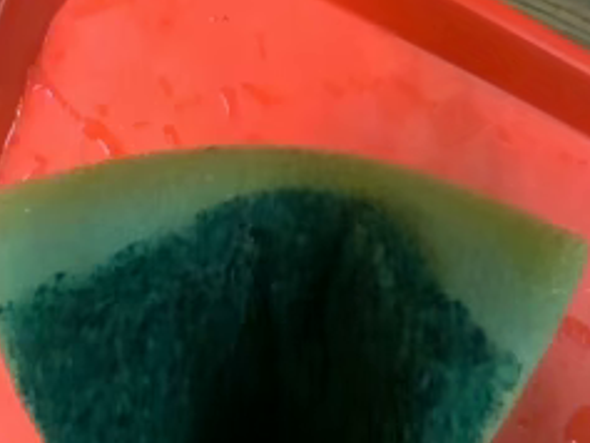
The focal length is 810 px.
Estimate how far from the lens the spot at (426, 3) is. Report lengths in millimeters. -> about 195 mm
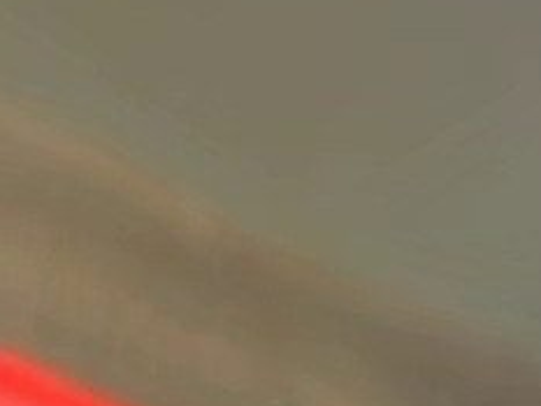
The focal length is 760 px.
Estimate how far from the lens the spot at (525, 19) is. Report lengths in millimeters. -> about 566 mm
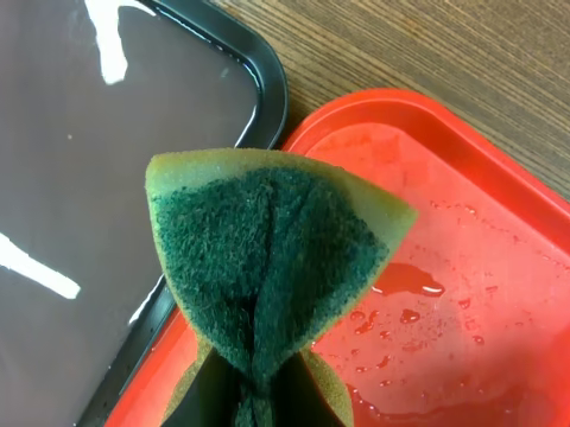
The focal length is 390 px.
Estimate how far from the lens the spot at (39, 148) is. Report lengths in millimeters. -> about 162 mm
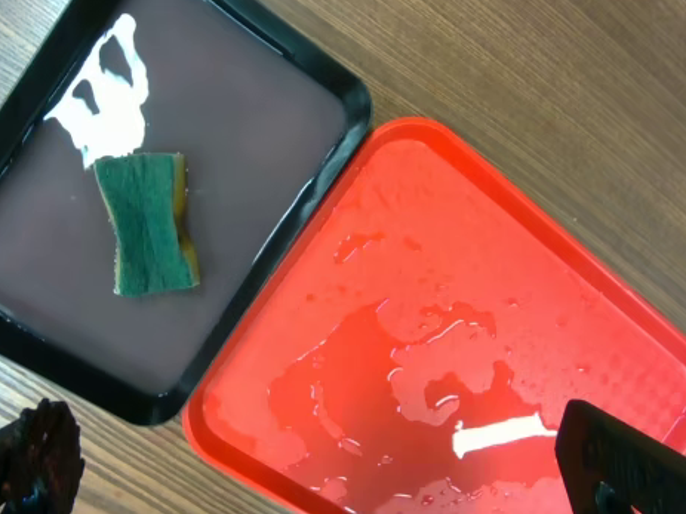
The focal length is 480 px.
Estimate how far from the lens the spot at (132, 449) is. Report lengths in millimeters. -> about 341 mm
